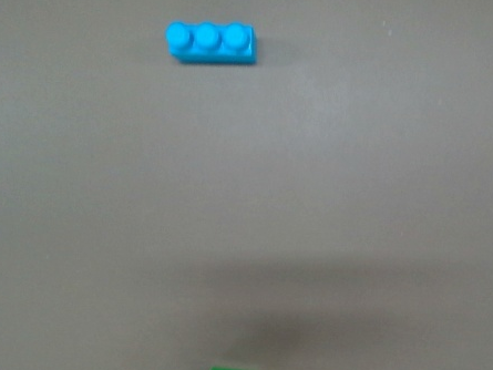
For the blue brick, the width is 45 millimeters.
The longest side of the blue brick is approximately 94 millimeters.
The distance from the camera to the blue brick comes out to 471 millimeters.
